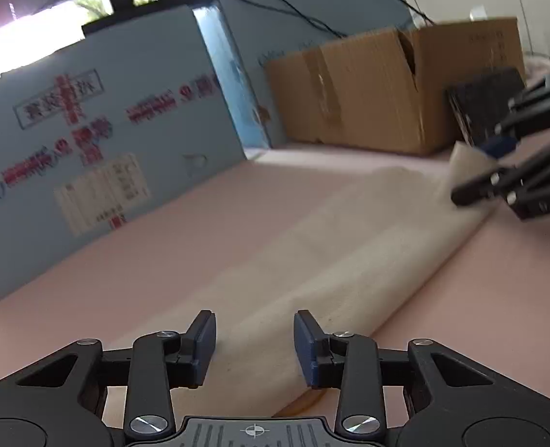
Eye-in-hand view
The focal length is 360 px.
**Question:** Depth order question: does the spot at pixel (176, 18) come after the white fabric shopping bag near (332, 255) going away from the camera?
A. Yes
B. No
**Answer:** A

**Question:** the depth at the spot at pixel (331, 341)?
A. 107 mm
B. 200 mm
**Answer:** A

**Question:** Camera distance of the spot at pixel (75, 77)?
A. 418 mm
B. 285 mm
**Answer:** A

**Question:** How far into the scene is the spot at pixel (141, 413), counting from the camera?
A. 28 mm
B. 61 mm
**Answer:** B

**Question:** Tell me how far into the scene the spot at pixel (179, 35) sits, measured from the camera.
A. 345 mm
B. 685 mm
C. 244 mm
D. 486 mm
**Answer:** D

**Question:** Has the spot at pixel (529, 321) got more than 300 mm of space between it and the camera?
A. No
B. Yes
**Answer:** A

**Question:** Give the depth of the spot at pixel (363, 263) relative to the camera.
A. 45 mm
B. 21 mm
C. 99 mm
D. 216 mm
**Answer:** D

